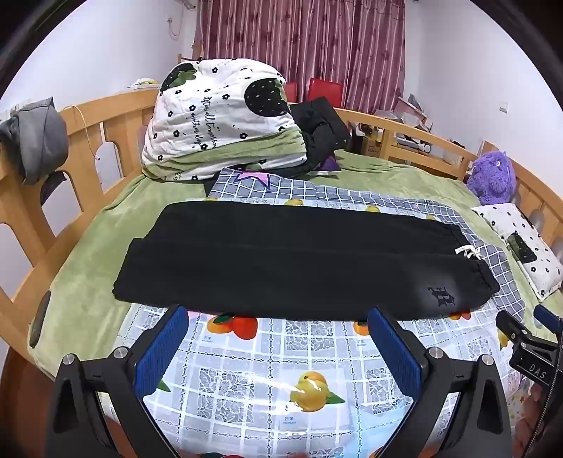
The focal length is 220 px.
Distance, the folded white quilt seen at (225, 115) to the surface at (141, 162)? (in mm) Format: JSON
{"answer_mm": 428}
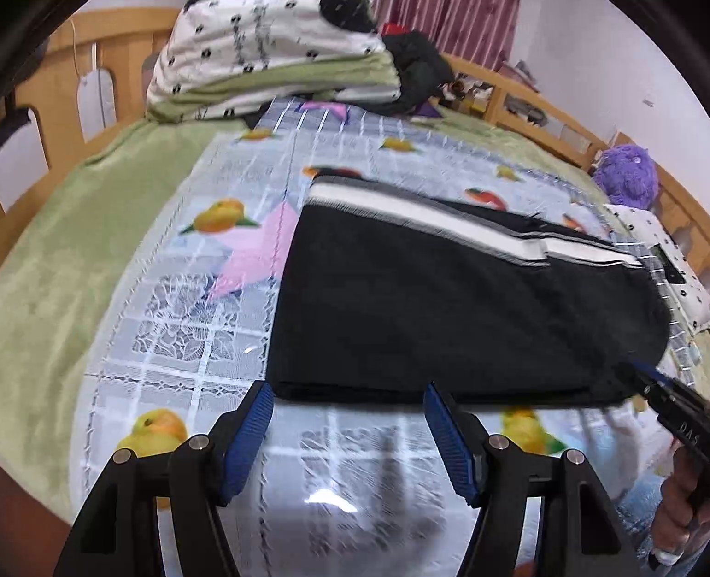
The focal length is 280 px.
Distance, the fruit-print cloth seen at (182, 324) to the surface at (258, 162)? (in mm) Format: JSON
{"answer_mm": 275}
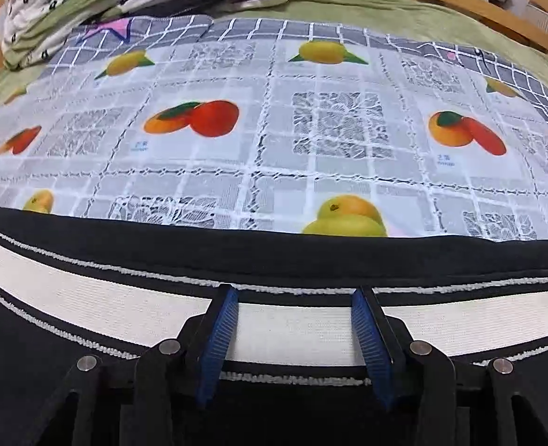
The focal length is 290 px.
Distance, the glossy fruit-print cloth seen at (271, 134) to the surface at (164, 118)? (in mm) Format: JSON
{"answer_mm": 98}
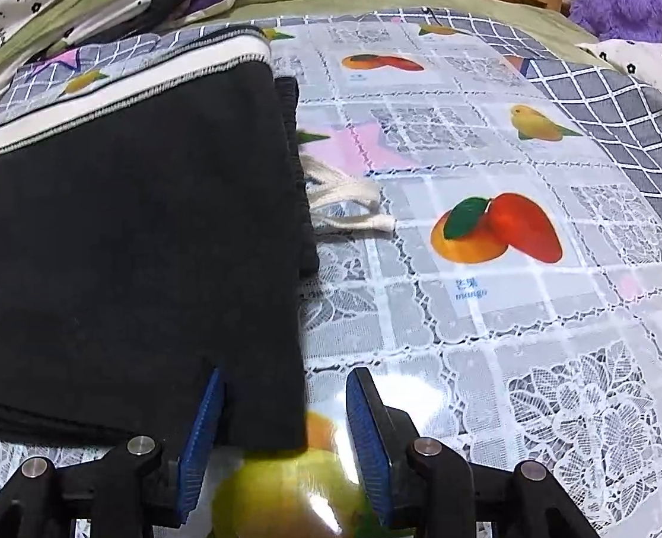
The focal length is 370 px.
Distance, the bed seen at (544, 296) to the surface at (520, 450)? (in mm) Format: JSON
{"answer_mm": 80}
